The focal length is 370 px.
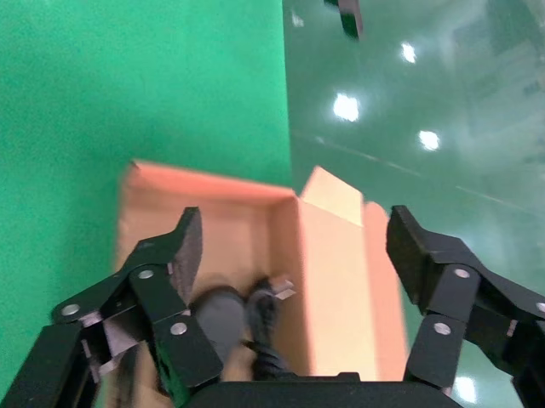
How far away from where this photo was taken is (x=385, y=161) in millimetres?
1748

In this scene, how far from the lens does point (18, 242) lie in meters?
0.297

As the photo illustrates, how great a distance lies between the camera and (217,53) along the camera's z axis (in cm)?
47.6

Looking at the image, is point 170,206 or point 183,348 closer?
point 183,348

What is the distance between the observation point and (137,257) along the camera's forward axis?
115 mm

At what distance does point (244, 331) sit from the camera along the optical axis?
37.3 cm

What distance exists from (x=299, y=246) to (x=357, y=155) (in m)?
1.320

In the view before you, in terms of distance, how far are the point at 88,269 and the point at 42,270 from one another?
34 millimetres

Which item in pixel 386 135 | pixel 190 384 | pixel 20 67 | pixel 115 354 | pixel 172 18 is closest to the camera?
pixel 190 384

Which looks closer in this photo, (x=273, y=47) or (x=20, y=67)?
(x=20, y=67)

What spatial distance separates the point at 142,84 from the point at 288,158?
198 millimetres

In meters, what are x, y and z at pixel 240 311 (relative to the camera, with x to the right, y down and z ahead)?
(-0.032, 0.108, 0.373)

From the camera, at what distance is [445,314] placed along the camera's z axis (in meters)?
0.090

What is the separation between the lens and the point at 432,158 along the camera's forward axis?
6.441 feet

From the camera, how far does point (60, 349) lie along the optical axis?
82 millimetres

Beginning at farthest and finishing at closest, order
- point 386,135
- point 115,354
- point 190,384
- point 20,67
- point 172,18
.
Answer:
point 386,135, point 172,18, point 20,67, point 115,354, point 190,384

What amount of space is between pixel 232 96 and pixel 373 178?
129.7 cm

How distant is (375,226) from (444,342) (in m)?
0.481

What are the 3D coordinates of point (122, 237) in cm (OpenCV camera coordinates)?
(-13.9, 3.1, 34.4)

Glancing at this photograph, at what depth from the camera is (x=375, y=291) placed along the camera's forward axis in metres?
0.498

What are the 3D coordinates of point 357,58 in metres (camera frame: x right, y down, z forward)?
(0.427, -0.736, 1.871)

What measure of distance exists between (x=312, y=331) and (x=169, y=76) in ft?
1.066

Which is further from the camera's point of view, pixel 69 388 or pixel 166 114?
pixel 166 114
